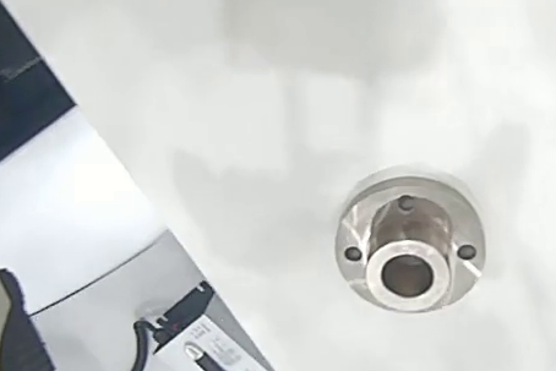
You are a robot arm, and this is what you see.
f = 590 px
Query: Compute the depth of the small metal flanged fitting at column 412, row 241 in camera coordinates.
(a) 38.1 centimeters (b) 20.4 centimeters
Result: (b)
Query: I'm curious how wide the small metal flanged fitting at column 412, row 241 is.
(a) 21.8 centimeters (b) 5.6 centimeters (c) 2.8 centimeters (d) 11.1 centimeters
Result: (b)
